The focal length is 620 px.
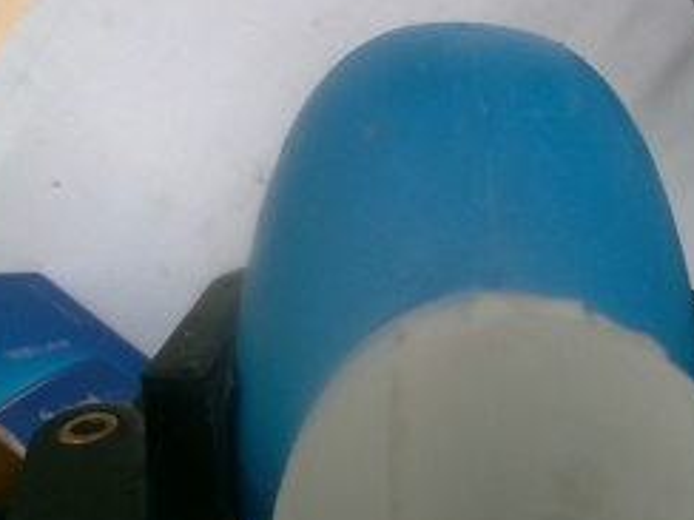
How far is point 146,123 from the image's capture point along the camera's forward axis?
0.443 metres

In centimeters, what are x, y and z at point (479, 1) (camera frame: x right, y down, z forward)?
(8.8, -17.2, 40.7)

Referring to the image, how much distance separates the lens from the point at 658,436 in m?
0.051

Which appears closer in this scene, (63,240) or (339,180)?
(339,180)

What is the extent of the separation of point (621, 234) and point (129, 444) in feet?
0.199

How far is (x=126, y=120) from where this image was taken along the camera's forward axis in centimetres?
44.5

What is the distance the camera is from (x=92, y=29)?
17.59 inches

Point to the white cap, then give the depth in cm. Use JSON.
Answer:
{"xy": [516, 473], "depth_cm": 5.0}

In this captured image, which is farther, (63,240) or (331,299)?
(63,240)

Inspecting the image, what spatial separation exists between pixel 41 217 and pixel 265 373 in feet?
1.441

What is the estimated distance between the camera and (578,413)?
2.05 inches

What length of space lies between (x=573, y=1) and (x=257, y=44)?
0.213m

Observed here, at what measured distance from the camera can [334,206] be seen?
7.6cm

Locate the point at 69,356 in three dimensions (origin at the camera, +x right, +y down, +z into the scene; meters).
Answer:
(-0.166, 0.058, 0.379)

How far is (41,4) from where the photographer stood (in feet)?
1.482

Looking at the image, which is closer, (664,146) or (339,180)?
(339,180)

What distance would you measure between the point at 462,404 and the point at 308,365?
0.022 m

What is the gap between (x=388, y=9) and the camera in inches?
16.38
